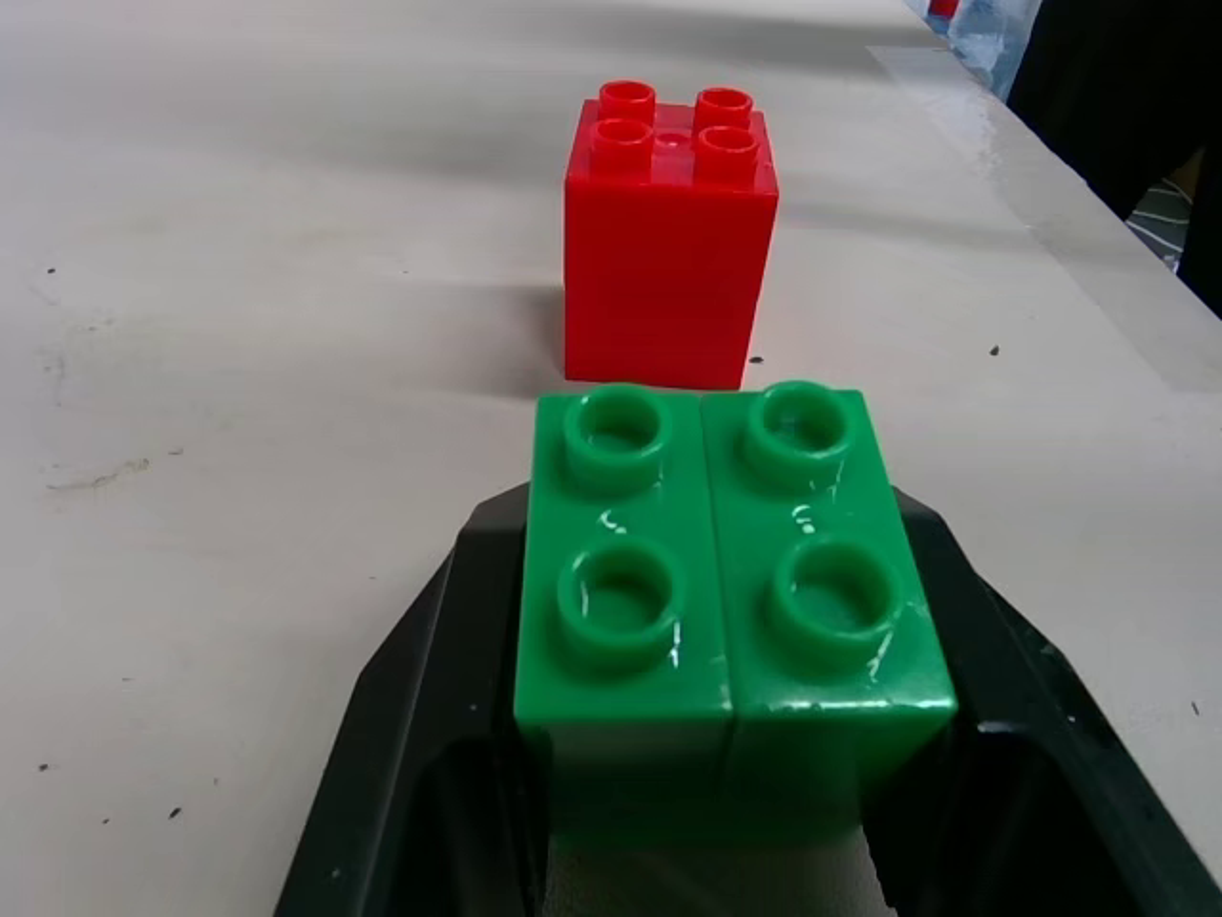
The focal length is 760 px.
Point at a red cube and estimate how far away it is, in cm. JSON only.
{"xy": [673, 191], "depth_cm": 10.5}
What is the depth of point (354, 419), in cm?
12.0
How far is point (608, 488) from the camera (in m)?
0.070
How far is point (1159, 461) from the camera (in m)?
0.123
